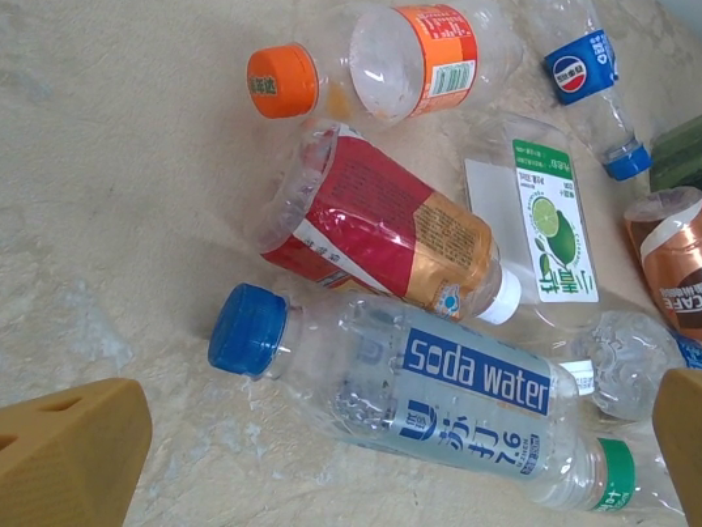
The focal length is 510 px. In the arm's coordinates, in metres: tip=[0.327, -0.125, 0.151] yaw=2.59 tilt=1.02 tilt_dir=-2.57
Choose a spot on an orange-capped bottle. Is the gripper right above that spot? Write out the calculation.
Orange-capped bottle: pixel (371, 63)
Going straight down, the gripper lands at: (194, 413)
Offset right in the picture ≈ 0.040 m
Offset up in the picture ≈ 0.148 m
Picture right, in the arm's axes = (cos(yaw), sin(yaw)) = (cos(2.59), sin(2.59)) = (-0.852, 0.524)
Picture up, in the arm's axes = (-sin(yaw), cos(yaw)) = (-0.524, -0.852)
Move = offset right × picture right + offset up × picture up = 0.040 × (-0.852, 0.524) + 0.148 × (-0.524, -0.852) = (-0.112, -0.105) m
New position = tip + move = (0.327, -0.125) + (-0.112, -0.105) = (0.215, -0.230) m
Distance to move = √((-0.112)² + (-0.105)²) = 0.154 m
Lined up (within 0.02 m)? 0.154 ≥ 0.02, so no
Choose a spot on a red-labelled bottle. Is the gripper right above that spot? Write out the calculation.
Red-labelled bottle: pixel (371, 226)
Going straight down, the gripper lands at: (194, 413)
Offset right in the picture ≈ 0.040 m
Offset up in the picture ≈ 0.067 m
Picture right, in the arm's axes = (cos(yaw), sin(yaw)) = (cos(2.59), sin(2.59)) = (-0.852, 0.524)
Picture up, in the arm's axes = (-sin(yaw), cos(yaw)) = (-0.524, -0.852)
Move = offset right × picture right + offset up × picture up = 0.040 × (-0.852, 0.524) + 0.067 × (-0.524, -0.852) = (-0.069, -0.036) m
New position = tip + move = (0.327, -0.125) + (-0.069, -0.036) = (0.258, -0.161) m
Distance to move = √((-0.069)² + (-0.036)²) = 0.078 m
Lined up (within 0.02 m)? 0.078 ≥ 0.02, so no
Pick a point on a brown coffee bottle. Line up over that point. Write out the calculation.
Brown coffee bottle: pixel (679, 279)
Going straight down, the gripper lands at: (194, 413)
Offset right in the picture ≈ 0.307 m
Offset up in the picture ≈ 0.096 m
Picture right, in the arm's axes = (cos(yaw), sin(yaw)) = (cos(2.59), sin(2.59)) = (-0.852, 0.524)
Picture up, in the arm's axes = (-sin(yaw), cos(yaw)) = (-0.524, -0.852)
Move = offset right × picture right + offset up × picture up = 0.307 × (-0.852, 0.524) + 0.096 × (-0.524, -0.852) = (-0.312, 0.079) m
New position = tip + move = (0.327, -0.125) + (-0.312, 0.079) = (0.015, -0.046) m
Distance to move = √((-0.312)² + 0.079²) = 0.322 m
Lined up before the move (within 0.02 m)? 0.322 ≥ 0.02, so no
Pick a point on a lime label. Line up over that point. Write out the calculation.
Lime label: pixel (549, 220)
Going straight down, the gripper lands at: (194, 413)
Offset right in the picture ≈ 0.167 m
Offset up in the picture ≈ 0.105 m
Picture right, in the arm's axes = (cos(yaw), sin(yaw)) = (cos(2.59), sin(2.59)) = (-0.852, 0.524)
Picture up, in the arm's axes = (-sin(yaw), cos(yaw)) = (-0.524, -0.852)
Move = offset right × picture right + offset up × picture up = 0.167 × (-0.852, 0.524) + 0.105 × (-0.524, -0.852) = (-0.197, -0.002) m
New position = tip + move = (0.327, -0.125) + (-0.197, -0.002) = (0.130, -0.127) m
Distance to move = √((-0.197)² + (-0.002)²) = 0.197 m
Lined up before the move (within 0.02 m)? 0.197 ≥ 0.02, so no
